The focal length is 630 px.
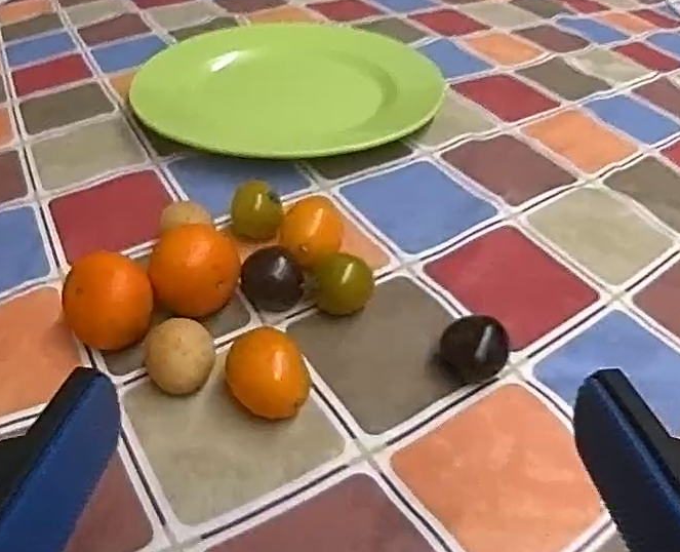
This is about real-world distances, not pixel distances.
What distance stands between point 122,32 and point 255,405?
17.95 inches

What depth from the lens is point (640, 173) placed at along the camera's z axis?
15.03 inches

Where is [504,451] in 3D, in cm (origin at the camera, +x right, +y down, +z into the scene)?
(6.1, 6.7, 22.8)

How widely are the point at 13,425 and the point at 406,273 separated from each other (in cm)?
19.0

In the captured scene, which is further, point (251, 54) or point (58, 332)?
point (251, 54)

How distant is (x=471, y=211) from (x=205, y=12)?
0.394 m

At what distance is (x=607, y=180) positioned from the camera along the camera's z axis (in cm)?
37.6

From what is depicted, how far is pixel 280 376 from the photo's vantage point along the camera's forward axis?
0.742ft

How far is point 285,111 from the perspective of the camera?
1.368ft

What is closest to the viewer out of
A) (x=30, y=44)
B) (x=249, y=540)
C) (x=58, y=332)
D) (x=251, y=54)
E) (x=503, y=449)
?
(x=249, y=540)

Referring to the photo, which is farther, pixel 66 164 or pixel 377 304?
pixel 66 164

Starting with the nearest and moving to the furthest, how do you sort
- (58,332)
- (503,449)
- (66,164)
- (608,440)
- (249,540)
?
(608,440), (249,540), (503,449), (58,332), (66,164)

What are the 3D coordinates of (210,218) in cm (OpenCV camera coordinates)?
(-6.3, -2.8, 30.4)

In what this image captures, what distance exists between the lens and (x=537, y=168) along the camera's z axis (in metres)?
0.381

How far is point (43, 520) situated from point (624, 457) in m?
0.092

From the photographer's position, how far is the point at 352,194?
0.352m

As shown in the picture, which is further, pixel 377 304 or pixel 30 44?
pixel 30 44

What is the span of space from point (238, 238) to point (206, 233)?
0.178 feet

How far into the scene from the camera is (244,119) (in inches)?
16.00

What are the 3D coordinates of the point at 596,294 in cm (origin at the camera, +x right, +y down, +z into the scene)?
(12.5, 1.2, 29.4)

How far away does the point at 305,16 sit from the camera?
58.5 centimetres

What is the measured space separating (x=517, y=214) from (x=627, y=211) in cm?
7.3

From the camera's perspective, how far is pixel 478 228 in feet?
1.087
